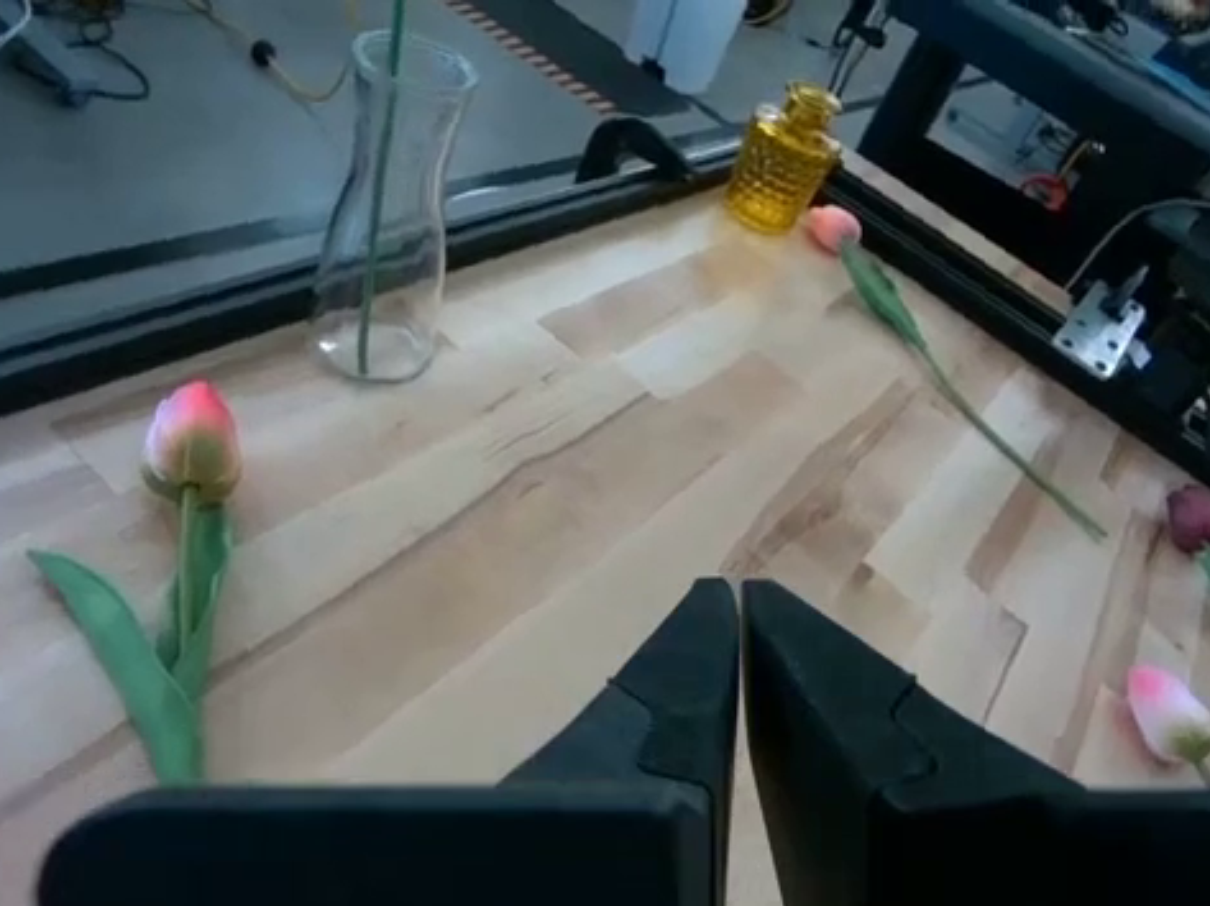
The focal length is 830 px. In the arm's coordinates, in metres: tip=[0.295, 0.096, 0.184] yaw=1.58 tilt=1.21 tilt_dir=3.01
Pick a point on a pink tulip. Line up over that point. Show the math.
Pink tulip: pixel (193, 459)
Where the gripper would land: below the image
Offset right in the image ≈ -0.129 m
Offset up in the image ≈ 0.150 m
Image right, in the arm's axes = (cos(yaw), sin(yaw)) = (cos(1.58), sin(1.58)) = (-0.009, 1.000)
Image up, in the arm's axes = (-sin(yaw), cos(yaw)) = (-1.000, -0.009)
Move = offset right × image right + offset up × image up = -0.129 × (-0.009, 1.000) + 0.150 × (-1.000, -0.009) = (-0.149, -0.130) m
Target = tip + move = (0.295, 0.096) + (-0.149, -0.130) = (0.146, -0.034) m
Length of the move = √((-0.149)² + (-0.130)²) = 0.198 m
Lined up before the move (within 0.02 m)? 0.198 ≥ 0.02, so no
